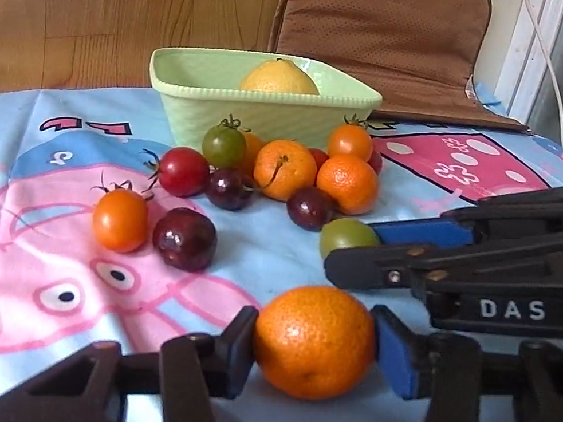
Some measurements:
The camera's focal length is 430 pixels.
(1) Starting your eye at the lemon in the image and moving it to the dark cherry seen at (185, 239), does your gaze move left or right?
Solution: left
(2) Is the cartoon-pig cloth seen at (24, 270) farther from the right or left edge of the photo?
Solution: right
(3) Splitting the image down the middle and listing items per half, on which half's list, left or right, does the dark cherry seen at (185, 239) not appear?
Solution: right
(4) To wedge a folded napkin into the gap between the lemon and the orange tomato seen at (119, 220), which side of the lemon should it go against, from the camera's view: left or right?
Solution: left
